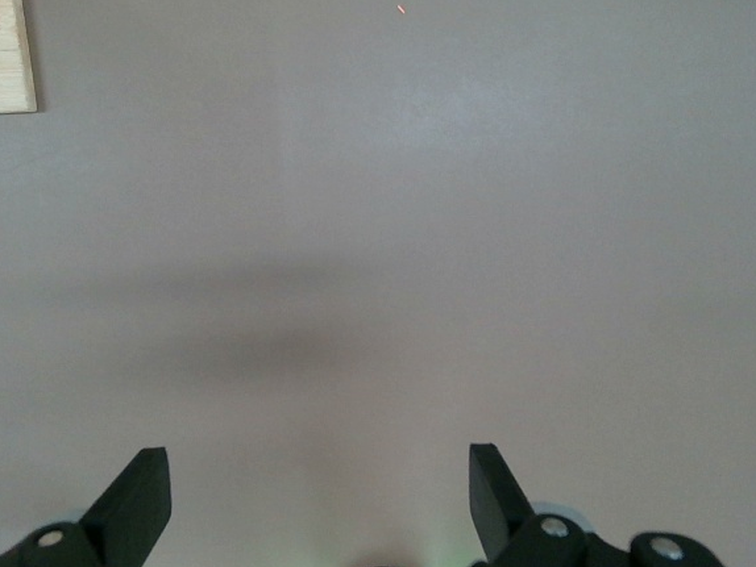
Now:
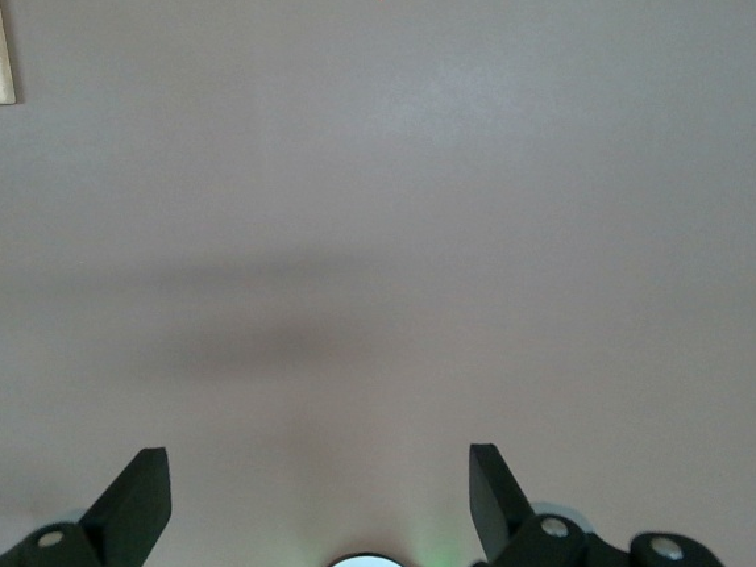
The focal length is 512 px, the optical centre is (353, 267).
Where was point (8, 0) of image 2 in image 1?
[32, 10]
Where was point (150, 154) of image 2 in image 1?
[171, 164]
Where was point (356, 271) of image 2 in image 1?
[375, 283]
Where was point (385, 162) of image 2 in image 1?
[406, 174]
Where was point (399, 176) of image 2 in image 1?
[420, 188]
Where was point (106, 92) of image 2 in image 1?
[127, 102]
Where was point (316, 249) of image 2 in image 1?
[336, 260]
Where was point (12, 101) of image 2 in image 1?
[33, 110]
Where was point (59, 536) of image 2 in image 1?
on the gripper
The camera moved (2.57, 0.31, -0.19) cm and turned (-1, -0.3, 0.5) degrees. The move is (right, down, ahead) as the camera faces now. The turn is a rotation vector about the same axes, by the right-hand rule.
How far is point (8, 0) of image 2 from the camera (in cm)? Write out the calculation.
In image 1: (32, 10)
Lens distortion: small
Corrected for the turn = (32, 10) rotated by (1, 0.3, -0.5) degrees = (31, 2)
Shift in x = 31 - 8 = 23 px
Pixels from centre = 31 - 353 = -322 px
Depth = (focal length * move right - pixels from centre * move ahead) / shift = (512 * 2.57 - (-322) * (-0.19)) / 23 = (1315.84 - 61.18) / 23 = 1254.66 / 23 = 54.6 cm
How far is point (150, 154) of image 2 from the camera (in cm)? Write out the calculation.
In image 1: (171, 164)
Lens distortion: small
Corrected for the turn = (171, 164) rotated by (1, 0.3, -0.5) degrees = (172, 156)
Shift in x = 172 - 150 = 22 px
Pixels from centre = 172 - 353 = -181 px
Depth = (focal length * move right - pixels from centre * move ahead) / shift = (512 * 2.57 - (-181) * (-0.19)) / 22 = (1315.84 - 34.39) / 22 = 1281.45 / 22 = 58.2 cm
